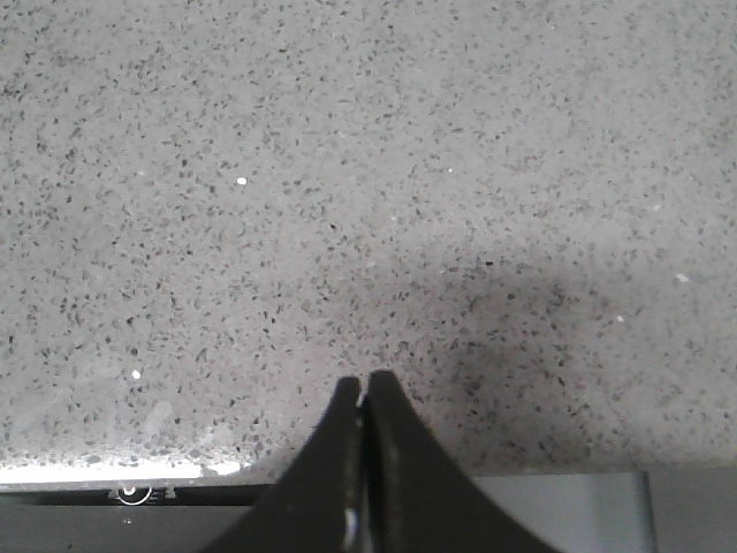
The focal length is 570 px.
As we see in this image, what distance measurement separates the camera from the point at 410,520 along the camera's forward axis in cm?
6.7

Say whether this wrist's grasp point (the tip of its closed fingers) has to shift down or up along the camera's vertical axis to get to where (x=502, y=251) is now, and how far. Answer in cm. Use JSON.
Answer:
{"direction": "up", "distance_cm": 3.6}

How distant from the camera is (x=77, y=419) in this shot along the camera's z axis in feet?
0.637

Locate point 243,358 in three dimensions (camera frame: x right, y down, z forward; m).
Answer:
(-0.043, 0.034, 0.202)

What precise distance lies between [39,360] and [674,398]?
22.5 centimetres

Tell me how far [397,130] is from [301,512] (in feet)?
0.587

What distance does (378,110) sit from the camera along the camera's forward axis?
228mm

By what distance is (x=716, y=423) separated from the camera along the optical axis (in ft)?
0.673

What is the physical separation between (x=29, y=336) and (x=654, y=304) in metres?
0.226

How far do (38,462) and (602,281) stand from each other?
209mm

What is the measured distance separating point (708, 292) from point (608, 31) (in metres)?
0.115

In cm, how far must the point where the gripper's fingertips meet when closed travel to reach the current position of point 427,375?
9.0

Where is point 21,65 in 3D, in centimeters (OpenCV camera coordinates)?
(-13.5, -7.8, 22.4)

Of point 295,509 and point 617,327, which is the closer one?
point 295,509

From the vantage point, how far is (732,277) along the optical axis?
218 millimetres

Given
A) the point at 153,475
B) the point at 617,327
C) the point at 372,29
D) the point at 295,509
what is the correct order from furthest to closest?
the point at 372,29
the point at 617,327
the point at 153,475
the point at 295,509

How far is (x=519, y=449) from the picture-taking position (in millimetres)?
200

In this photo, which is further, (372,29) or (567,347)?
(372,29)

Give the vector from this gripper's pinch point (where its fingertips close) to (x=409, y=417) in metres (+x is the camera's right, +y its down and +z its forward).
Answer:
(0.004, -0.007, -0.023)

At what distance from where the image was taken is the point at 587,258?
0.217 meters

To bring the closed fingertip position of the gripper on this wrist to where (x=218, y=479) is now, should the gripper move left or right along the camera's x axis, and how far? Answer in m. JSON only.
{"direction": "left", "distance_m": 0.052}

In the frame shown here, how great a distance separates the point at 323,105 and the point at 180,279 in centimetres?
8.8

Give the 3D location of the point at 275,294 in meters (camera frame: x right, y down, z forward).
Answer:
(-0.033, 0.011, 0.208)

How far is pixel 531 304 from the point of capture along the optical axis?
21.2 centimetres

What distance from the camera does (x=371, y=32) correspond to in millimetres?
236

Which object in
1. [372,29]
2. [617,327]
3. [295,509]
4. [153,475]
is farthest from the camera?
[372,29]

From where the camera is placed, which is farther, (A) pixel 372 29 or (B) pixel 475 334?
(A) pixel 372 29
